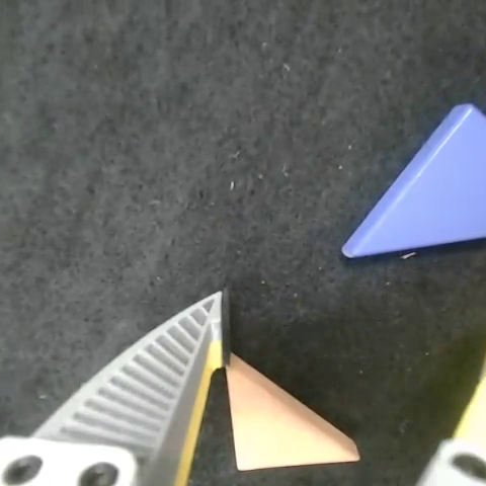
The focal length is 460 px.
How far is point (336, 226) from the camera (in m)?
0.118
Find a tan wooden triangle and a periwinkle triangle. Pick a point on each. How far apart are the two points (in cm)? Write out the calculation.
Tan wooden triangle: at (274, 426), depth ≈ 11.6 cm
Periwinkle triangle: at (472, 193), depth ≈ 10.9 cm
Difference across the image ≈ 7.4 cm
Depth difference = 11.6 − 10.9 = 0.7 cm
Total distance = √(difference across the image² + depth difference²) = √(7.4² + 0.7²) = 7.4 cm
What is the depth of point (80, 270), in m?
0.119
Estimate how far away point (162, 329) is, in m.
0.108
